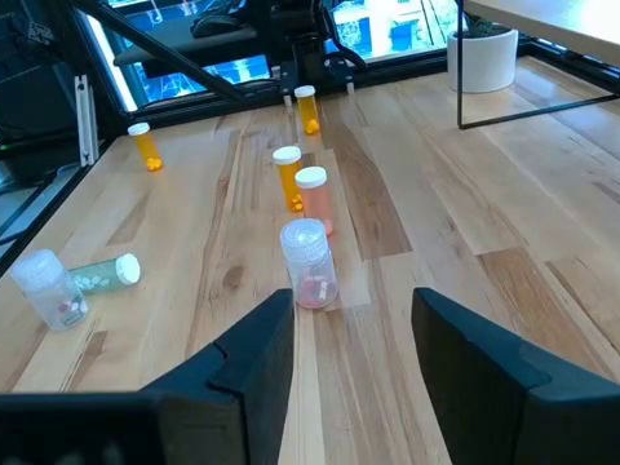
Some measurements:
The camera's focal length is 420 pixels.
Operator: What direction, left or right, puts the gripper in line with the pink bottle @ x=310, y=178?
A) left
B) right
Robot: A)
Operator: How far forward along the tool axis does the pink bottle @ x=310, y=178 sit relative to the gripper's fingertips?
A) 0.512 m
B) 0.244 m
Robot: B)
